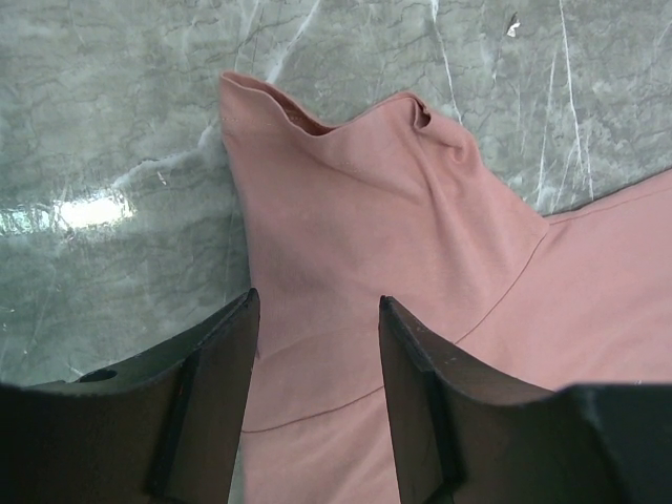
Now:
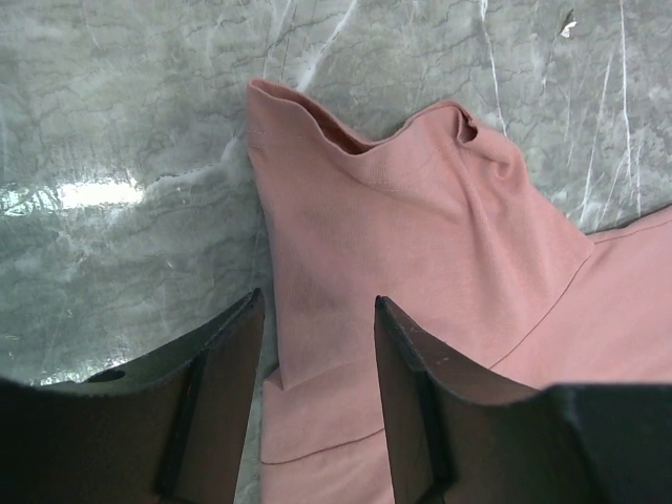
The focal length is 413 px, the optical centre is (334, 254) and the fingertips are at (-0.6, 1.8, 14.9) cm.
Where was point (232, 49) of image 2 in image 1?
[206, 47]
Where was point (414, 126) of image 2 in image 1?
[373, 113]
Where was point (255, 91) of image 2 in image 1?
[227, 82]
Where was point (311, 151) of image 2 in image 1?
[280, 138]
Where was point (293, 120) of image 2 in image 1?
[262, 108]
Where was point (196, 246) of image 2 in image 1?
[176, 225]
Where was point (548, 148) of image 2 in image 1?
[502, 137]
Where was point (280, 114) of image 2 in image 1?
[250, 103]
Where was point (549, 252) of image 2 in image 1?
[507, 232]
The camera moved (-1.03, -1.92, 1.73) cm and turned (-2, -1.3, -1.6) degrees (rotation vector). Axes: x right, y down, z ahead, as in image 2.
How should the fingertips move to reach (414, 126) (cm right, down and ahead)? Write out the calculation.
In image 1: (373, 113)
Lens distortion: small
Corrected for the turn = (373, 113) rotated by (2, 1.3, 1.6) degrees = (387, 98)
Shift in y = 98 - 126 = -28 px
Pixels from centre = 98 - 254 = -156 px
Depth = (focal length * move down - pixels from centre * move ahead) / shift = (413 * (-1.92) - (-156) * 1.73) / (-28) = (-792.96 - (-269.88)) / (-28) = -523.08 / (-28) = 18.7 cm
Right of the camera = (x - centre x) * depth / focal length = (414 - 334) * 18.7 / 413 = 3.6 cm
Down from the camera = (y - centre y) * depth / focal length = (126 - 254) * 18.7 / 413 = -5.8 cm
From the fingertips = (right, down, depth) - fingertips = (3.6, -5.8, 18.7) - (-0.6, 1.8, 14.9) = (4.2, -7.6, 3.8) cm
Between the fingers? no
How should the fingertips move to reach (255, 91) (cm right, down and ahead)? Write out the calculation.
In image 1: (227, 82)
Lens distortion: small
Corrected for the turn = (227, 82) rotated by (2, 1.3, 1.6) degrees = (240, 63)
Shift in y = 63 - 91 = -28 px
Pixels from centre = 63 - 254 = -191 px
Depth = (focal length * move down - pixels from centre * move ahead) / shift = (413 * (-1.92) - (-191) * 1.73) / (-28) = (-792.96 - (-330.43)) / (-28) = -462.53 / (-28) = 16.5 cm
Right of the camera = (x - centre x) * depth / focal length = (255 - 334) * 16.5 / 413 = -3.2 cm
Down from the camera = (y - centre y) * depth / focal length = (91 - 254) * 16.5 / 413 = -6.5 cm
From the fingertips = (right, down, depth) - fingertips = (-3.2, -6.5, 16.5) - (-0.6, 1.8, 14.9) = (-2.6, -8.3, 1.6) cm
Between the fingers? no
